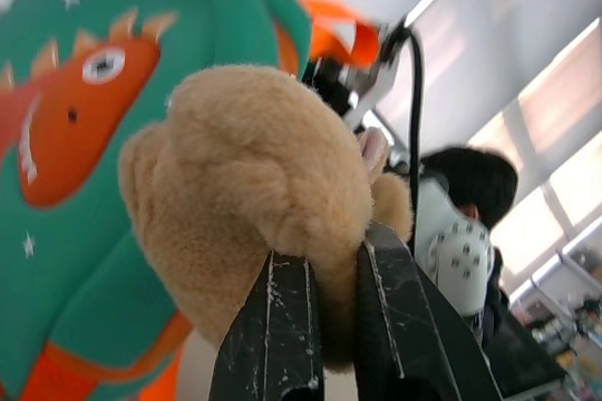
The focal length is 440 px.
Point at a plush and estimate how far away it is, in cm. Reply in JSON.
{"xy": [250, 170], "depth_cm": 8.1}
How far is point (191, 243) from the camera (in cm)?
9.7
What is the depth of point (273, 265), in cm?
7.3
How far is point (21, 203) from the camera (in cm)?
18.1
